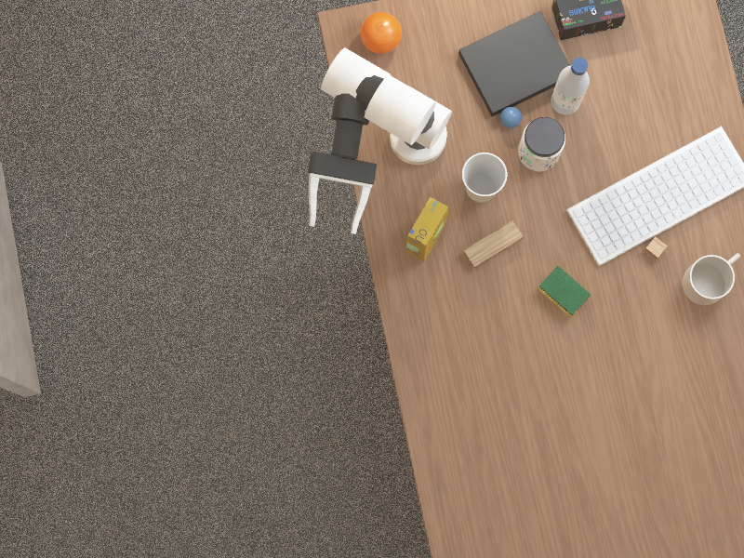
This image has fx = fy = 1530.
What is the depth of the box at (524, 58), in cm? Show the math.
Actual size ≈ 18.8 cm
Edges: (474, 84), (557, 43)
Size in the image = √((557 − 474)² + (84 − 43)²) = 93 px
Distance = focal length × actual size / size in the image = 1530 × 18.8 / 93 = 309.3 cm
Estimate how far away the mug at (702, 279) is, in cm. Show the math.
Actual size ≈ 10.3 cm
Edges: (682, 281), (734, 278)
Size in the image = √((734 − 682)² + (281 − 278)²) = 52 px
Distance = focal length × actual size / size in the image = 1530 × 10.3 / 52 = 303.1 cm
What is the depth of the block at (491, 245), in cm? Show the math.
Actual size ≈ 11.9 cm
Edges: (467, 260), (518, 229)
Size in the image = √((518 − 467)² + (260 − 229)²) = 60 px
Distance = focal length × actual size / size in the image = 1530 × 11.9 / 60 = 303.4 cm
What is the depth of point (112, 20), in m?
4.125
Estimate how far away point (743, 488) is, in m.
2.956
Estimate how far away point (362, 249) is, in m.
4.009
